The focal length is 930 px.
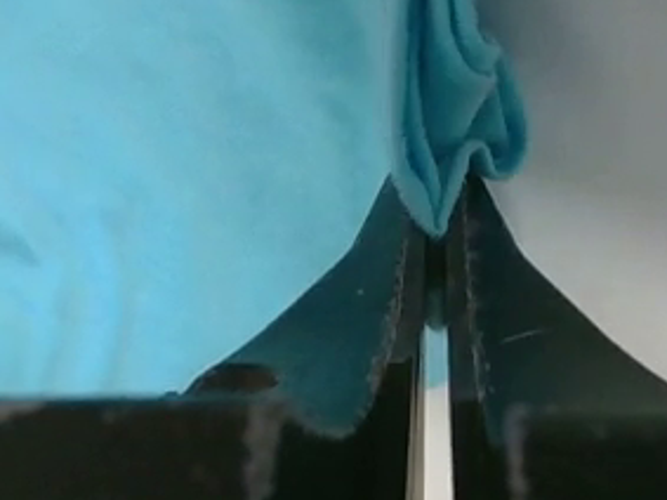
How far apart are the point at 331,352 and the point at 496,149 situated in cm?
10.3

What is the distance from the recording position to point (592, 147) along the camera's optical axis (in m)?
0.162

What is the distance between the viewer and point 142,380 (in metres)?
0.249

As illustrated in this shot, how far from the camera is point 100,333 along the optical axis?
0.837ft

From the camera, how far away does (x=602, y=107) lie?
157 mm

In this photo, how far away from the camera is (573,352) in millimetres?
80

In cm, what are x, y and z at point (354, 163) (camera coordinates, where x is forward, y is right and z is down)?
(18.7, 0.5, -1.9)

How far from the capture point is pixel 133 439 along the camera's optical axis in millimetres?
37

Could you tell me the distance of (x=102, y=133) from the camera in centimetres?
22.5

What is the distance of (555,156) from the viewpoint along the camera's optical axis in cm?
16.8

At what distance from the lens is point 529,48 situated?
160mm

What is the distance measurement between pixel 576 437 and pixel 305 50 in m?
0.159

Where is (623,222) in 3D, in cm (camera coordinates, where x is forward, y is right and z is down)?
(16.7, 5.4, -0.6)

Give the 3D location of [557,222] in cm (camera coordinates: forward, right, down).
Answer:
(17.5, 4.4, -0.6)
